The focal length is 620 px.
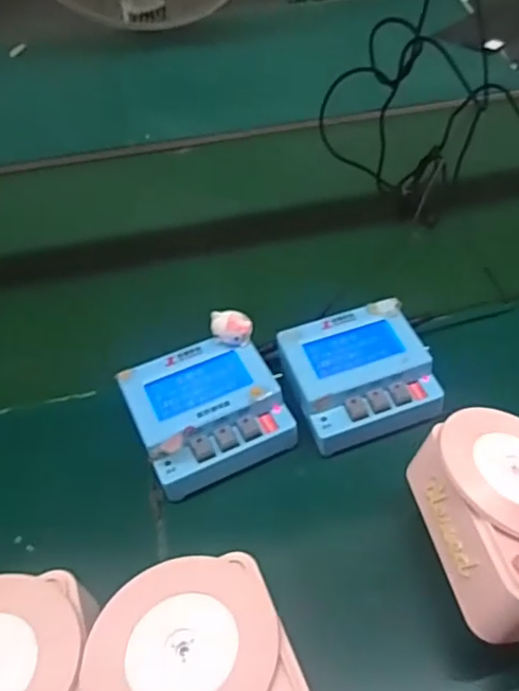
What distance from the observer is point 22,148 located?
1.419 meters

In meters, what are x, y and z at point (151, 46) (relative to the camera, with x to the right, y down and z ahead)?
(-0.179, -0.526, 1.170)

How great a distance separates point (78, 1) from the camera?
1.103 metres

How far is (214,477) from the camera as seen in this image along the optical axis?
1.502 ft

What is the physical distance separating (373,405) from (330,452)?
0.047 meters

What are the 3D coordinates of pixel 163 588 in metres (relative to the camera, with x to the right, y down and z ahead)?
(-0.052, 0.139, 0.360)

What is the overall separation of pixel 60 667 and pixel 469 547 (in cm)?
22.6

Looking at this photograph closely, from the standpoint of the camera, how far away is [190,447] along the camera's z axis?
444mm

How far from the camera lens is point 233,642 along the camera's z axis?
1.099 feet

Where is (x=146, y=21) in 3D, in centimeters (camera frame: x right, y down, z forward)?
(-18.2, -54.8, 113.1)

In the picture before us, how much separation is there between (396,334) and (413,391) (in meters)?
0.048

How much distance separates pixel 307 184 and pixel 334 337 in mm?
534

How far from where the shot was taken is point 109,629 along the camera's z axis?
34.9 cm

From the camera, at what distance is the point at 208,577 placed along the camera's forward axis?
1.192 feet

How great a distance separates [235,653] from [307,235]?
0.475 meters

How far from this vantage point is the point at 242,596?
0.350 metres

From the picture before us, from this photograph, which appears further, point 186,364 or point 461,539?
point 186,364

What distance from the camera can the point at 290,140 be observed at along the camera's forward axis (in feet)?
3.069

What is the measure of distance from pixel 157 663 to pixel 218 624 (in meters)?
0.036
